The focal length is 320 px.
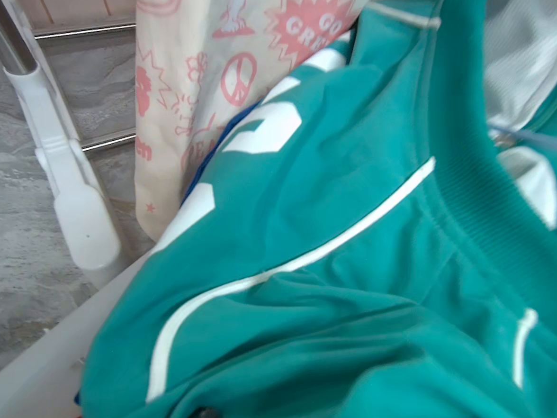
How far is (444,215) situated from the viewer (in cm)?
13.6

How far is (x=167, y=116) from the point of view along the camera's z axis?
0.17 metres

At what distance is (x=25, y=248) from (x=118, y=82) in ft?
0.66

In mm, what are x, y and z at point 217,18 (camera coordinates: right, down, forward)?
(-25, -76, 151)

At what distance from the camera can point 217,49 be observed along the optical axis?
0.16m

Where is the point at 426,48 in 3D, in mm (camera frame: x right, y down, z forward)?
(84, -84, 173)

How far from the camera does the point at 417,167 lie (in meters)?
0.14

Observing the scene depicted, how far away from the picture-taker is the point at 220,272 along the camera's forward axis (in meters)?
0.12

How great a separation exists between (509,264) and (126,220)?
0.31m

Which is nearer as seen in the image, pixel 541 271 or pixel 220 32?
pixel 541 271

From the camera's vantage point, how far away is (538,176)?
0.14m

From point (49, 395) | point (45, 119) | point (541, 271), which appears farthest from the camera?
point (45, 119)

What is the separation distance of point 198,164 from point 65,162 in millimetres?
158

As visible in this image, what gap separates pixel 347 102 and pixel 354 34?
0.06 metres

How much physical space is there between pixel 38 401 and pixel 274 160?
0.473 feet

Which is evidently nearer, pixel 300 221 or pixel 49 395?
pixel 300 221

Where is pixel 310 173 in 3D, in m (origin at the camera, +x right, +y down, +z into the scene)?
(0.016, -0.015, 0.144)

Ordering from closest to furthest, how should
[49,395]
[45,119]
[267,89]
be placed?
1. [49,395]
2. [267,89]
3. [45,119]

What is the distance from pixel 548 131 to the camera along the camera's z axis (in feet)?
0.51

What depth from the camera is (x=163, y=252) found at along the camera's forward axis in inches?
4.33

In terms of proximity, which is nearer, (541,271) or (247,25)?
(541,271)

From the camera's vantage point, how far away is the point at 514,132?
0.16 metres
